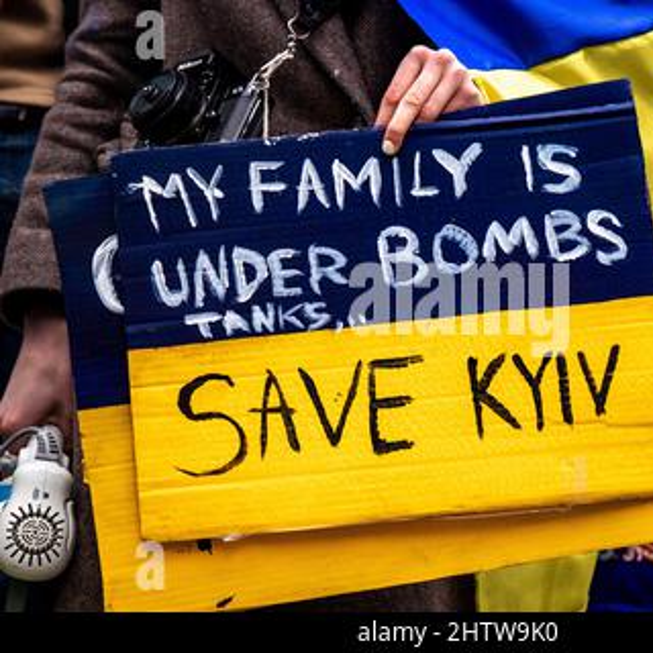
**The black camera — depth (feet)? Roughly is fine.**
6 feet.

**Camera-to-spot at pixel [523, 509] range (feet)? Roughly is fine.**
6 feet.

**At what distance from the camera does the spot at pixel [611, 321] appear (feet)? Roughly is fine.**
6 feet.

**i need the depth for the spot at pixel [311, 33]
I need it in feet. Roughly is fine.**
6 feet.

**Estimate depth: the spot at pixel [339, 464]. I need it in feet. Roughly is fine.**
6 feet.

